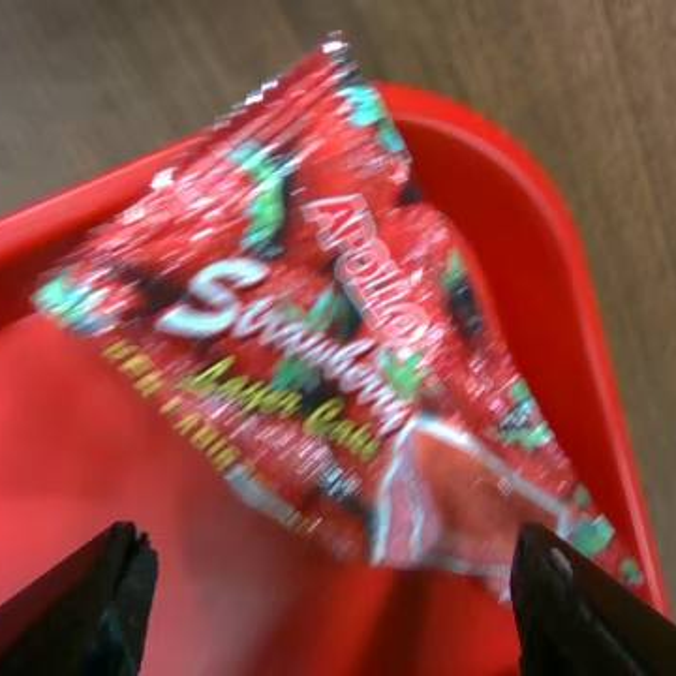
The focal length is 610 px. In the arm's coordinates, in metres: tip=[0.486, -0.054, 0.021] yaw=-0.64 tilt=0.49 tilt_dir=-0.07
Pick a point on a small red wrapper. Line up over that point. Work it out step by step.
Small red wrapper: at (267, 291)
Where the gripper would land: (265, 477)
Offset right in the image ≈ -0.007 m
Offset up in the image ≈ 0.040 m
Image right, in the arm's axes = (cos(yaw), sin(yaw)) = (cos(-0.64), sin(-0.64)) = (0.802, -0.597)
Image up, in the arm's axes = (-sin(yaw), cos(yaw)) = (0.597, 0.802)
Move = offset right · image right + offset up · image up = -0.007 · (0.802, -0.597) + 0.040 · (0.597, 0.802) = (0.018, 0.036) m
Target = tip + move = (0.486, -0.054) + (0.018, 0.036) = (0.504, -0.018) m
Distance to move = √(0.018² + 0.036²) = 0.040 m
Already lined up (within 0.02 m)? 0.040 ≥ 0.02, so no
